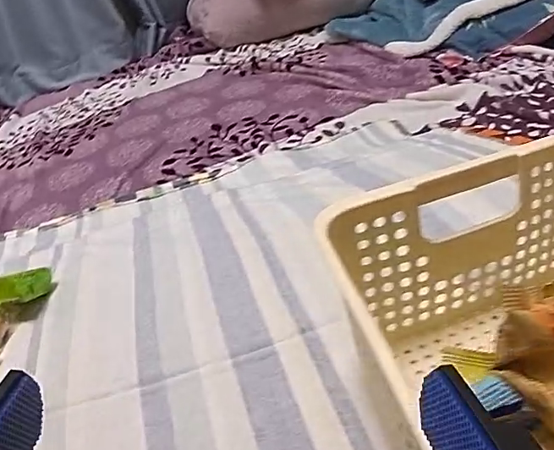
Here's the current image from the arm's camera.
### The point at 117,311 is it farther from camera than the point at 527,180? Answer yes or no.
Yes.

### Find the depth of the point at 192,253.
47.2 centimetres.

### Depth reading at the point at 130,443?
29.0 centimetres.

### Which is further into the scene, the point at 331,323 or the point at 244,127?
The point at 244,127.

### Need depth of the point at 309,96 from the camera.
99.2 centimetres.

